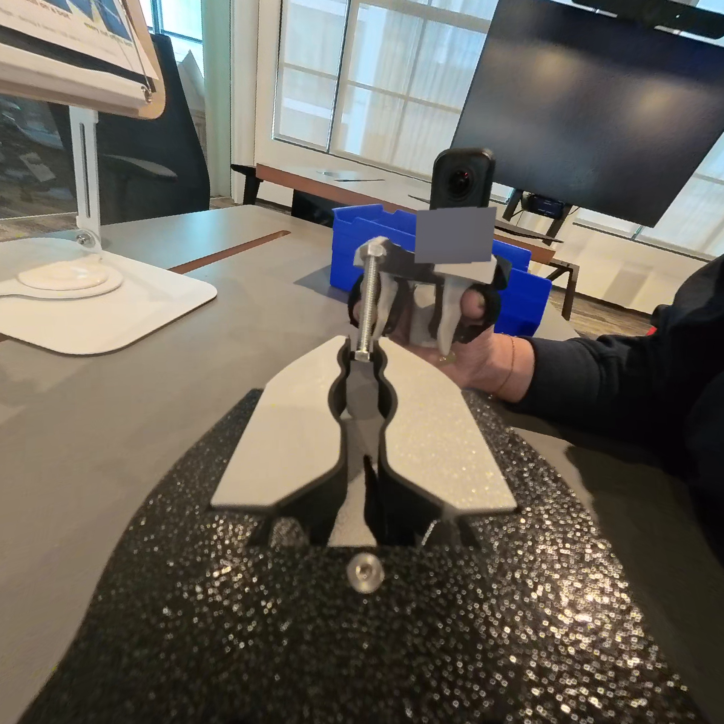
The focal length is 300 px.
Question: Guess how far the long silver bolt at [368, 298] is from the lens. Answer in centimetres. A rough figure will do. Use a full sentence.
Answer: The long silver bolt at [368, 298] sits 13 cm from the camera.

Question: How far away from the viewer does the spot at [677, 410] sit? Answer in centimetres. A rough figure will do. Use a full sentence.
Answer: The spot at [677, 410] is at a depth of 26 cm.

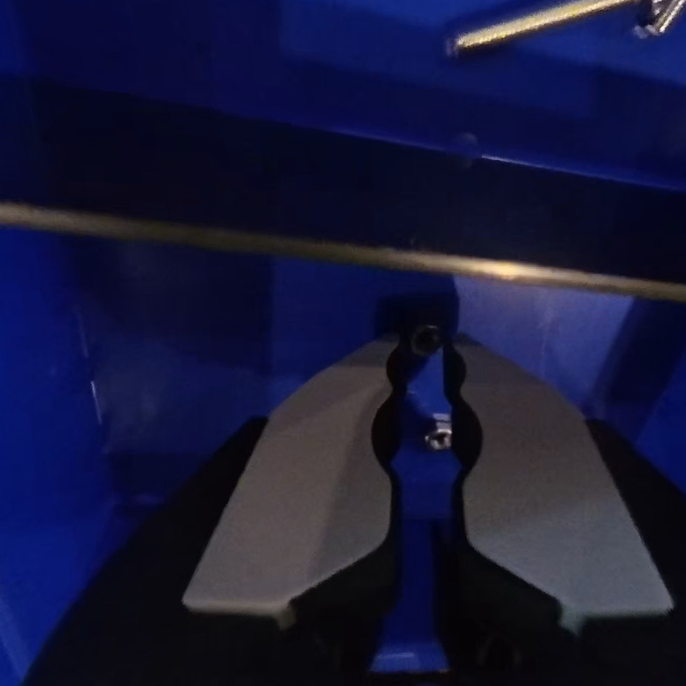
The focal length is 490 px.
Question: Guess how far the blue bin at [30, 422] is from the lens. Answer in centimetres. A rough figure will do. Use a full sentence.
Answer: The blue bin at [30, 422] sits 13 cm from the camera.

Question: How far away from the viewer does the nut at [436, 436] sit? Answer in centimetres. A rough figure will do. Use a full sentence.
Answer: The nut at [436, 436] is at a depth of 16 cm.

